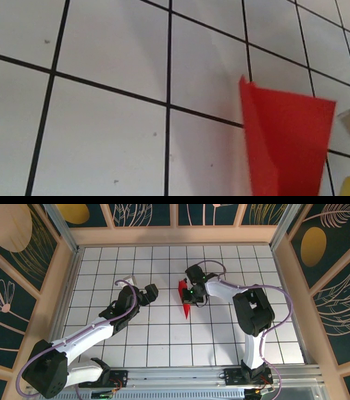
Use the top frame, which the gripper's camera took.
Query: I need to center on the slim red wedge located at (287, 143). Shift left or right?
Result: Measured against the claw, the slim red wedge located at (287, 143) lies right.
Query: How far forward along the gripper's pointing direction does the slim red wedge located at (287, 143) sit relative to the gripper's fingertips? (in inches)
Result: Looking down the gripper's axis, the fingertips are behind the slim red wedge located at (287, 143) by 6.2 inches.
